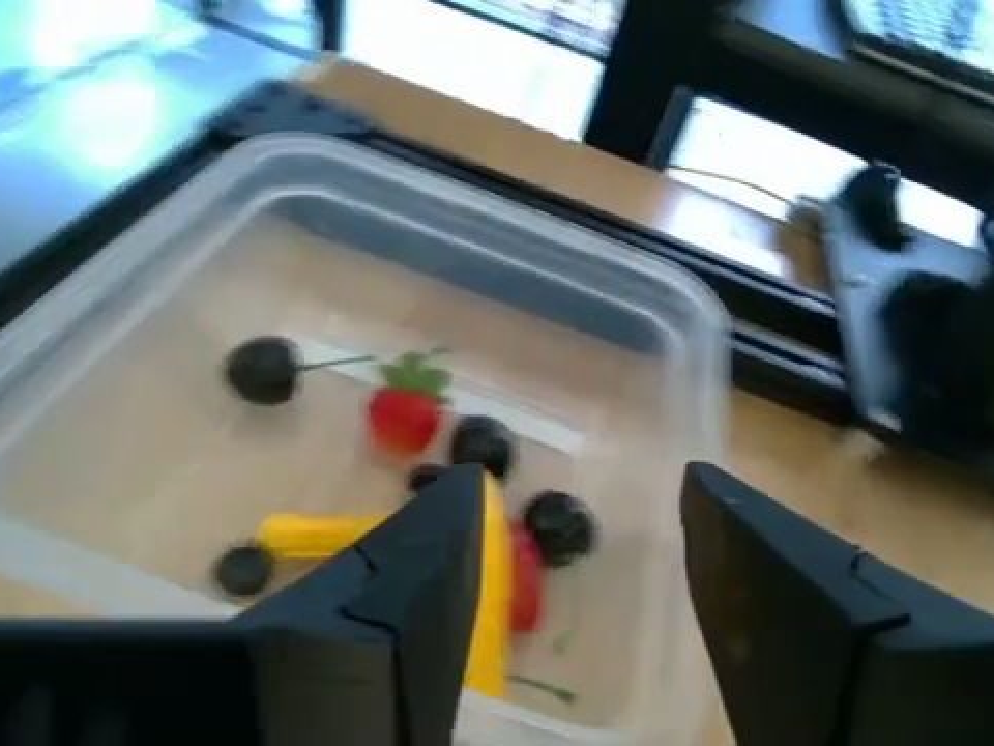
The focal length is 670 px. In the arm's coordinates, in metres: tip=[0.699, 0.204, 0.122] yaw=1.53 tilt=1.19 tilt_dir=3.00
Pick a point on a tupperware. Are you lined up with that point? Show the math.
Tupperware: at (129, 394)
Spot straight below the gripper: below the picture
Gap right in the picture: about -0.126 m
Gap up in the picture: about 0.098 m
Picture right, in the arm's axes = (cos(yaw), sin(yaw)) = (cos(1.53), sin(1.53)) = (0.041, 0.999)
Picture up, in the arm's axes = (-sin(yaw), cos(yaw)) = (-0.999, 0.041)
Move = gap right * picture right + gap up * picture up = -0.126 * (0.041, 0.999) + 0.098 * (-0.999, 0.041) = (-0.103, -0.122) m
Target = tip + move = (0.699, 0.204) + (-0.103, -0.122) = (0.596, 0.082) m
Length of the move = sqrt((-0.103)^2 + (-0.122)^2) = 0.160 m
Lined up (within 0.02 m)? 0.160 >= 0.02, so no
